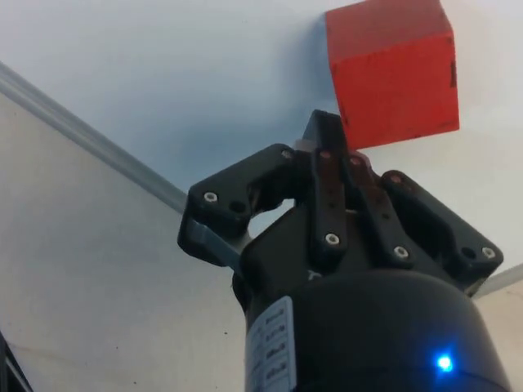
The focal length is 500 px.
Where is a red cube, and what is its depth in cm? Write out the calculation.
Location: (392, 69)
Edge pixels: (332, 80), (455, 58)
Apparent span = √((455 - 332)² + (80 - 58)²) = 125 px
Physical span ≈ 4.6 cm
Distance = focal length × physical span / apparent span = 500 × 4.6 / 125 = 18.4 cm
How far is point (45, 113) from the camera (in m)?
0.299
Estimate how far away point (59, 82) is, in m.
0.285
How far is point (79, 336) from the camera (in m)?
0.481
